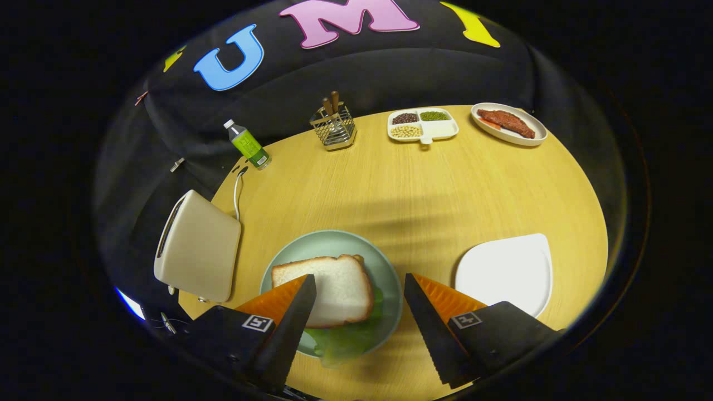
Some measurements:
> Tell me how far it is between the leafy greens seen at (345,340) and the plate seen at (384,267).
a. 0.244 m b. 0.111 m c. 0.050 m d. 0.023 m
b. 0.111 m
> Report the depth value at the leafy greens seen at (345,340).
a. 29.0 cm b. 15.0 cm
b. 15.0 cm
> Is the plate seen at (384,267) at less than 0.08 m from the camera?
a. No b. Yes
a. No
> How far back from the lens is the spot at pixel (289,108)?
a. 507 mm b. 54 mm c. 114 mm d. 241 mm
a. 507 mm
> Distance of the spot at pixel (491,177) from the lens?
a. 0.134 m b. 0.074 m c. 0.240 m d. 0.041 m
c. 0.240 m
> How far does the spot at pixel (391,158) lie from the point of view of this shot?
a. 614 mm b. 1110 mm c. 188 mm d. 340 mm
d. 340 mm
